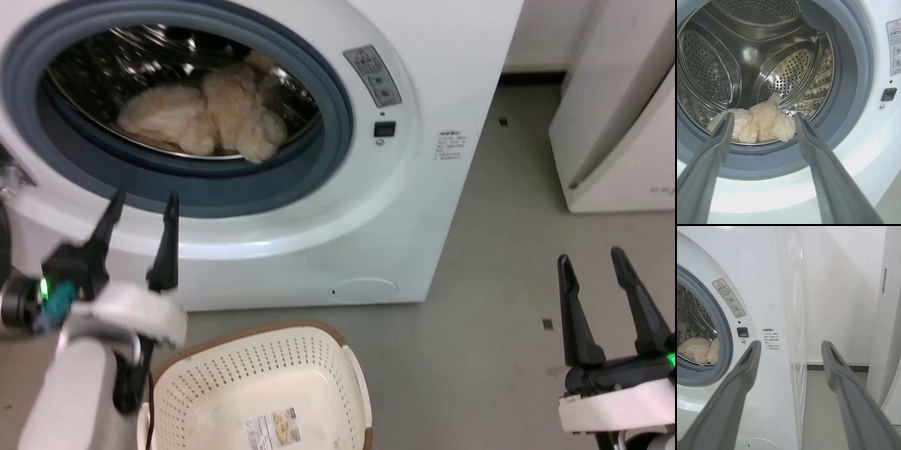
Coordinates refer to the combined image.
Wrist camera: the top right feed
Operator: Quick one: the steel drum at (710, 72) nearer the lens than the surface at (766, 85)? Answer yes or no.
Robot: Yes
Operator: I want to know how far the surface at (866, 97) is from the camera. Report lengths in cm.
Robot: Approx. 25.9 cm
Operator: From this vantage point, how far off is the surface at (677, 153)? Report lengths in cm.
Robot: Approx. 22.4 cm
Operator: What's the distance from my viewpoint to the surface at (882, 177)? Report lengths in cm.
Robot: Approx. 37.6 cm
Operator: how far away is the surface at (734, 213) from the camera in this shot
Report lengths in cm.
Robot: Approx. 31.5 cm
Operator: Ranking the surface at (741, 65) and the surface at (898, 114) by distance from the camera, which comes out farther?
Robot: The surface at (741, 65)
